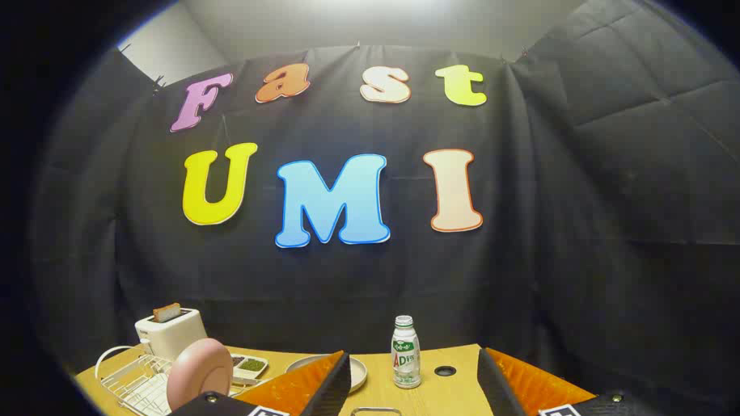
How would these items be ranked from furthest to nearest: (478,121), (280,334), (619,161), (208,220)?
1. (478,121)
2. (208,220)
3. (280,334)
4. (619,161)

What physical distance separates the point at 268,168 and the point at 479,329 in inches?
34.45

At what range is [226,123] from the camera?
2.816 ft

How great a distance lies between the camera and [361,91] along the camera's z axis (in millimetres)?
879

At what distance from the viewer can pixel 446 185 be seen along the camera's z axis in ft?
2.543

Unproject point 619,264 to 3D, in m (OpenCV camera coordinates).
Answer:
(0.592, 0.128, 0.410)

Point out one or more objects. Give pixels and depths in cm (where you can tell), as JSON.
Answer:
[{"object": "shallow grey plate", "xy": [355, 372]}, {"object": "pink plate", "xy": [199, 372]}, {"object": "green label", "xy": [405, 352], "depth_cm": 42.8}, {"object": "white toaster", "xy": [170, 330]}]

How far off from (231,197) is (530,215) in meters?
0.968

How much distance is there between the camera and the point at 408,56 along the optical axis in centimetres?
92.7

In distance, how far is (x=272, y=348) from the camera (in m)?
0.665

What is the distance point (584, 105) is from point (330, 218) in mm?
867

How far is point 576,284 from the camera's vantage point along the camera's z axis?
21.15 inches

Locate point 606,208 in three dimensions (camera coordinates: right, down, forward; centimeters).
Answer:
(59.4, -2.9, 48.2)

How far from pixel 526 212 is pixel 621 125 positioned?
18.03 inches

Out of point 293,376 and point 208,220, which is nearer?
point 293,376

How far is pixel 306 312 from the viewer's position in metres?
0.693

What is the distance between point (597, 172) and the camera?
20.47 inches

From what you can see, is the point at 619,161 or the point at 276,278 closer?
the point at 619,161
